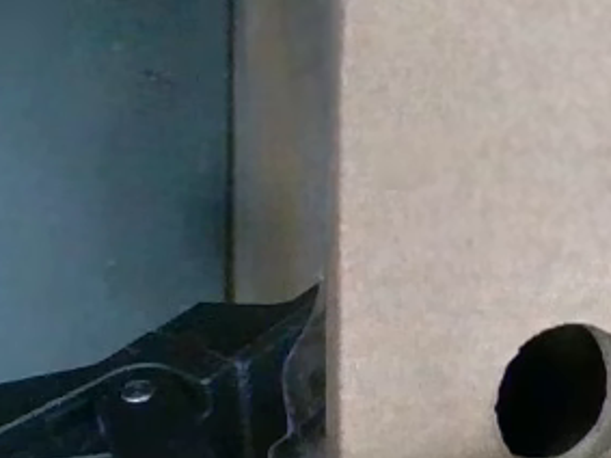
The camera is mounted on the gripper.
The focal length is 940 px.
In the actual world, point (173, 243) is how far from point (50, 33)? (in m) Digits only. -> 0.066
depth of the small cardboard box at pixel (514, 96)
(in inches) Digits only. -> 4.4
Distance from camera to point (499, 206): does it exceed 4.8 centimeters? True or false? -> True.
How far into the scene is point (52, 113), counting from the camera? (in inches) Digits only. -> 10.6
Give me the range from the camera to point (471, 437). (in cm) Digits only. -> 11.4
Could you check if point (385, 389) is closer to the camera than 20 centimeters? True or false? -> True.
